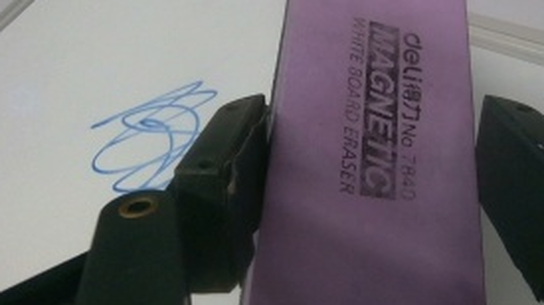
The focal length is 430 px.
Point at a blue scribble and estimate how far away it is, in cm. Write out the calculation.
Pixel: (159, 123)
Edge pixels: (93, 169), (198, 126)
Span in pixels = √((198 - 93)² + (169 - 126)²) = 113 px
Physical span ≈ 6.0 cm
Depth = focal length × physical span / span in pixels = 430 × 6.0 / 113 = 22.8 cm
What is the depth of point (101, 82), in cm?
25.5
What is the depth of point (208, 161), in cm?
7.0
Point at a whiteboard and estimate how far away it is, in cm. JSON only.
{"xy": [143, 30], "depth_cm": 27.0}
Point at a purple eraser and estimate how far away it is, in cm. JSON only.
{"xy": [366, 276], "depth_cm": 7.9}
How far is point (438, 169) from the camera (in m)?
0.089
